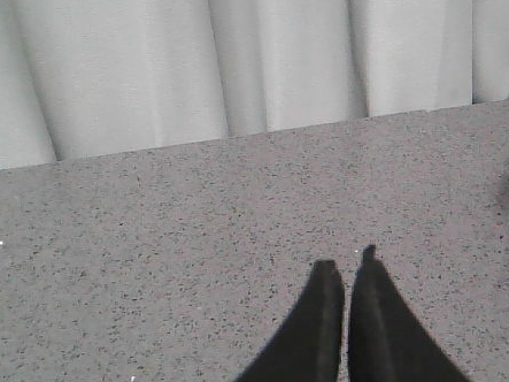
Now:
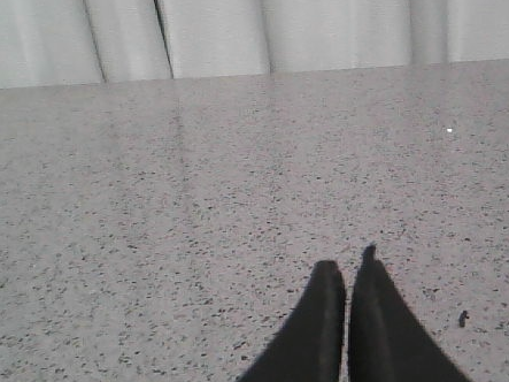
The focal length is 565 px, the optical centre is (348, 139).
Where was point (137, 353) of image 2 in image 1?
out of view
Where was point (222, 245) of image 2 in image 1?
out of view
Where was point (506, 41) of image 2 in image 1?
[325, 104]
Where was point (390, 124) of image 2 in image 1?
[199, 266]
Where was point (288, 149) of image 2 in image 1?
[73, 334]
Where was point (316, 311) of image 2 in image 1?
on the gripper
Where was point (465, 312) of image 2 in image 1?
out of view
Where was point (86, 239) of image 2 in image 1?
out of view
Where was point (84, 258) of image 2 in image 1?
out of view
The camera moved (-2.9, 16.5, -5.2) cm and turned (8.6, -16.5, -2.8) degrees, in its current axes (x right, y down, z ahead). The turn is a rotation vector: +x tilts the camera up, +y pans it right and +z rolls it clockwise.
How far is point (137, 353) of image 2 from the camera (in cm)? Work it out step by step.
Same point in image 1: out of view, so can't triangulate
Estimated depth ≈ 23.5 cm
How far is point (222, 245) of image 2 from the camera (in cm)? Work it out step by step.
Same point in image 1: out of view, so can't triangulate
Estimated depth ≈ 30.8 cm
